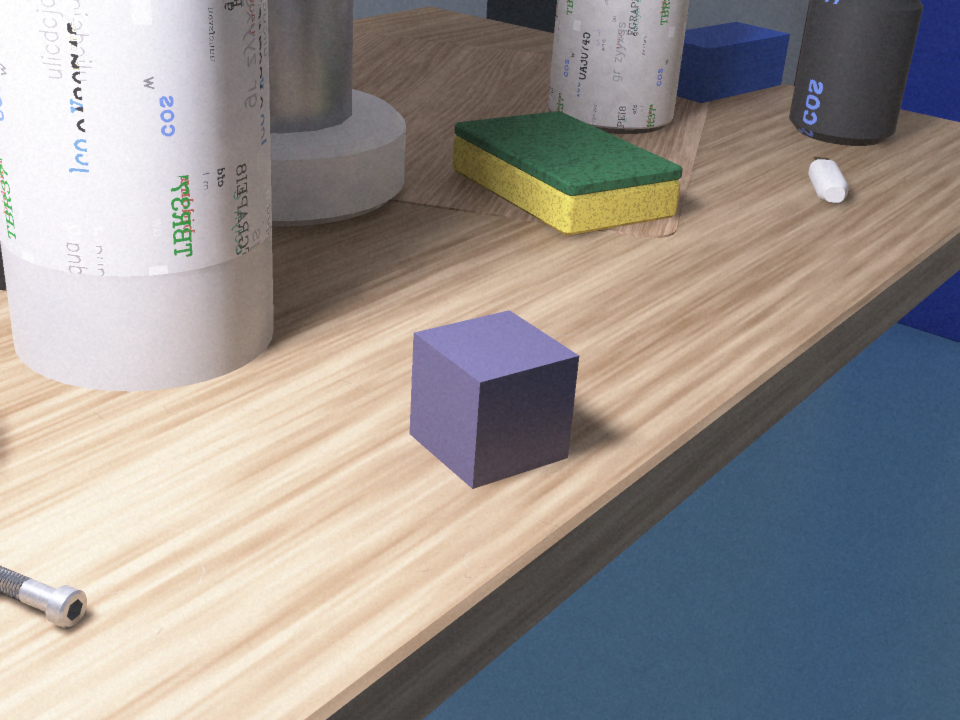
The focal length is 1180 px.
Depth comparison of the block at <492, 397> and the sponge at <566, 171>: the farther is the sponge.
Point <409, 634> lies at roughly 11.2 inches from the camera.
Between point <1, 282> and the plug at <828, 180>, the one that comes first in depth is point <1, 282>.
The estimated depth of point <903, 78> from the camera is 26.4 inches.
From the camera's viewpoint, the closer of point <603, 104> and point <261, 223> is point <261, 223>.
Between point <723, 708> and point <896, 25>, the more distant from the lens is point <723, 708>.
